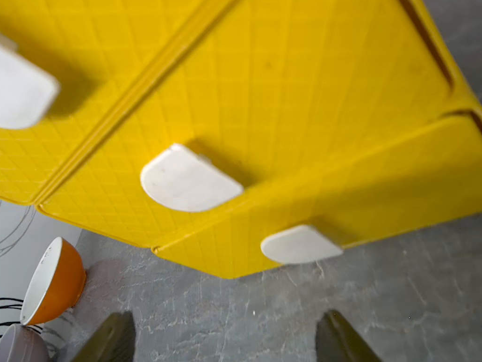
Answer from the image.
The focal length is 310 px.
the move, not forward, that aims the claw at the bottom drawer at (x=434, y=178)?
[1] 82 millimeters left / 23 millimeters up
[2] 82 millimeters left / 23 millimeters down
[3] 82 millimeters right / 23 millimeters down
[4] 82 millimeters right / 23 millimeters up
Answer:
4
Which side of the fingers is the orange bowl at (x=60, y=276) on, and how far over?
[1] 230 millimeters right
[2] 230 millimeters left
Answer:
2
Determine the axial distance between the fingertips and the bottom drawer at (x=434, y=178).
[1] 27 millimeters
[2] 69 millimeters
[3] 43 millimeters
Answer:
3
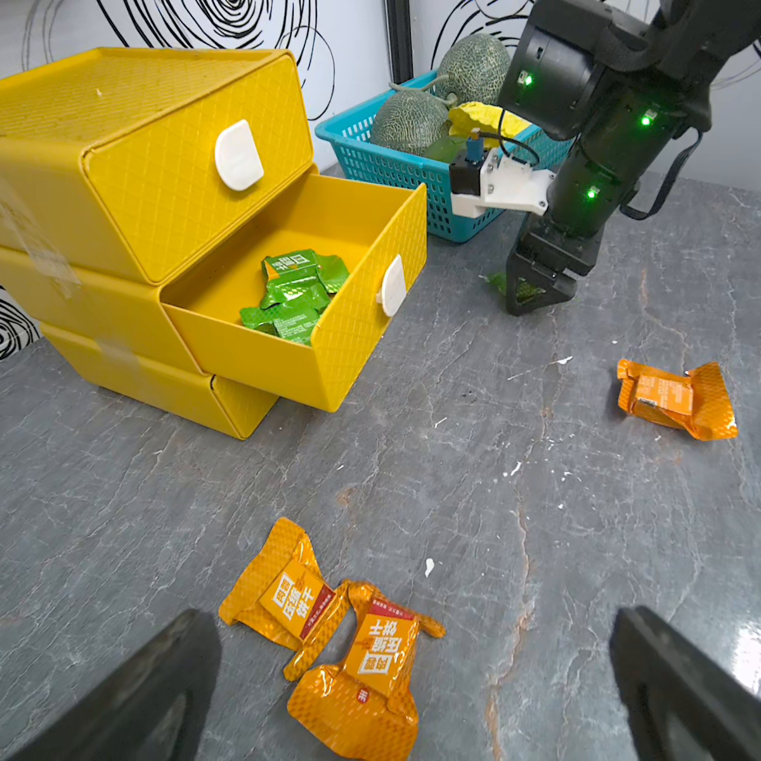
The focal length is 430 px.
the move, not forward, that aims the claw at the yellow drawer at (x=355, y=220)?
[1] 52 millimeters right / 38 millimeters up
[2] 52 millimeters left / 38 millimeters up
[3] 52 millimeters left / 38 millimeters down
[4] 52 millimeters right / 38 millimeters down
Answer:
2
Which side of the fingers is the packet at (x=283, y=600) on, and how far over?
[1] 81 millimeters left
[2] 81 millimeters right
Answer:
1
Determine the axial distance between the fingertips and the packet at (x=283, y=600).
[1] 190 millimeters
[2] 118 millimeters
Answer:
2
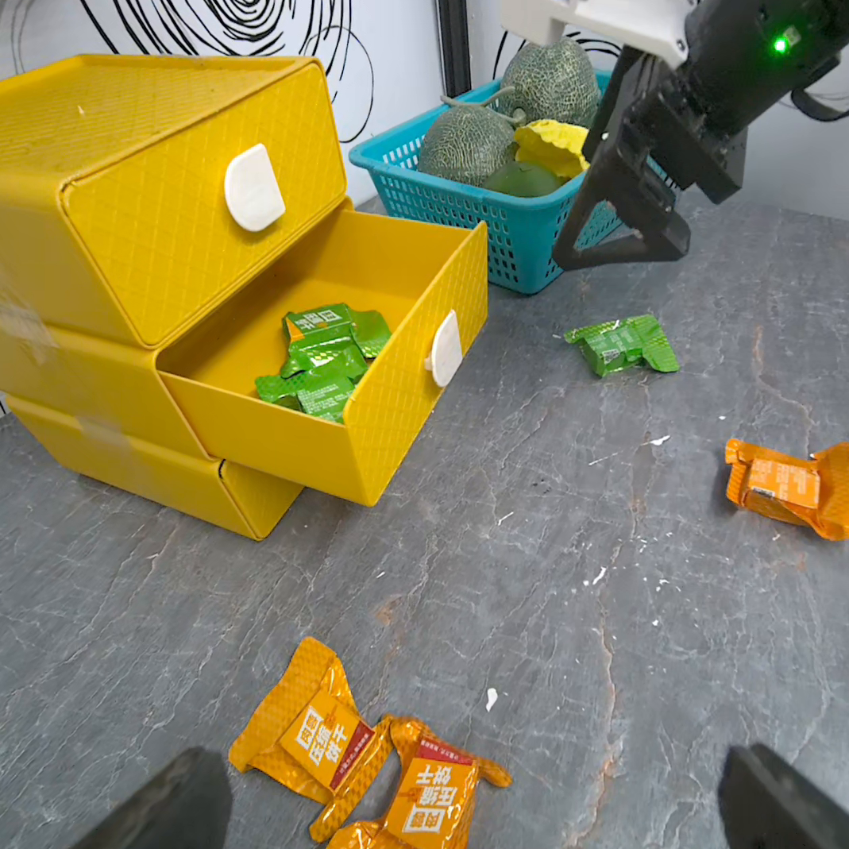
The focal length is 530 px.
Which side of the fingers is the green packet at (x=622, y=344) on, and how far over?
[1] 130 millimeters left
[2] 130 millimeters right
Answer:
2
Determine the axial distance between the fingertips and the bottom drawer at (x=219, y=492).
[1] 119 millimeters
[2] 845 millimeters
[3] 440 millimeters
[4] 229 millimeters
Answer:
4
